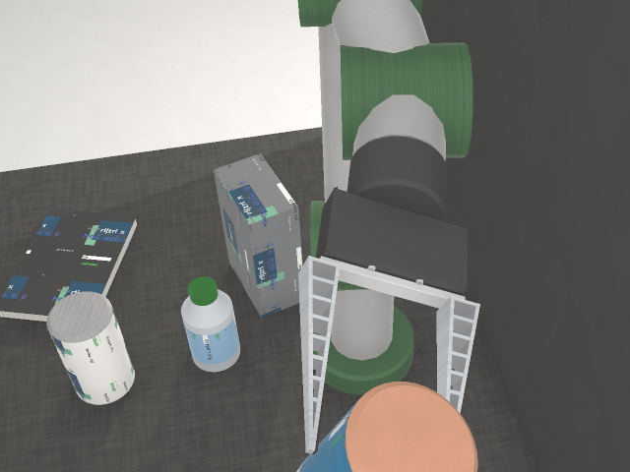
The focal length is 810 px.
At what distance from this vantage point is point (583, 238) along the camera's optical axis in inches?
24.52

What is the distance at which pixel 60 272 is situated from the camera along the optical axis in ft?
3.338

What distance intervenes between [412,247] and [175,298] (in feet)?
1.703

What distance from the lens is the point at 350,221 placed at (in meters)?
0.541

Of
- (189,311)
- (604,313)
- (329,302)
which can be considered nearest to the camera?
(329,302)

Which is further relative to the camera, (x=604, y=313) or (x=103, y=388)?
(x=103, y=388)

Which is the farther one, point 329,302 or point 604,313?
point 604,313

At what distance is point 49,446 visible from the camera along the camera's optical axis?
86.6 centimetres

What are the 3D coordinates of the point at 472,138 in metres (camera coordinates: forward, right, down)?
(0.861, 0.168, -0.104)

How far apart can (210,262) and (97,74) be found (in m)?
1.822

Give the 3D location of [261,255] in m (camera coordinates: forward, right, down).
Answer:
(0.900, -0.059, 0.021)

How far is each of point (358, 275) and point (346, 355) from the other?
0.372 meters

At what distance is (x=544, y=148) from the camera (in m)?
0.671

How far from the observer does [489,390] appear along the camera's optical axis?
2.917 ft

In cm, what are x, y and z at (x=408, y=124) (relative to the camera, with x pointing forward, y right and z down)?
(58.0, 6.7, -8.0)

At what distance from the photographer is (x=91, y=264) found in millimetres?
1026

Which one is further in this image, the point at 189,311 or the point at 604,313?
the point at 189,311

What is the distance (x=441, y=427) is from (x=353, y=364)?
1.498 feet

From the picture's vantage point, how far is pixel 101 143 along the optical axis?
2.425 metres

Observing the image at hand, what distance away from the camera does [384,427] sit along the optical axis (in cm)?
41.5

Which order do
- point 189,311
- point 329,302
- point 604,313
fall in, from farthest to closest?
point 189,311
point 604,313
point 329,302

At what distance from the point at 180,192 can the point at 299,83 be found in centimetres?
152.9

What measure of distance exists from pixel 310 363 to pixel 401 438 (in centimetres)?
8.4
